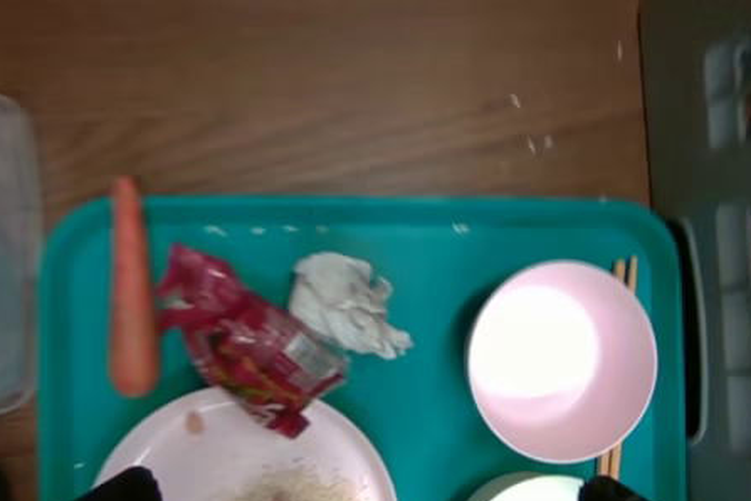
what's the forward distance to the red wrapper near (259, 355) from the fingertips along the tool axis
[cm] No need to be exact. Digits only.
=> 21
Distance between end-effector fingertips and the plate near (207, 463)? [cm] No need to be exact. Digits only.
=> 27
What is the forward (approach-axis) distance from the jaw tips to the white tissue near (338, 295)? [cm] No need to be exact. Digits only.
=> 22
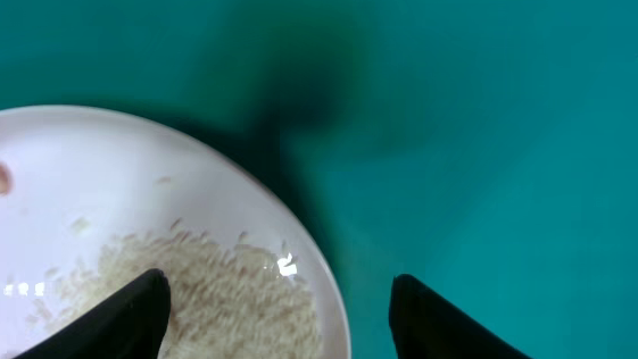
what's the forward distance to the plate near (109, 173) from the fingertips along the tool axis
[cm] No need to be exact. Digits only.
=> 5
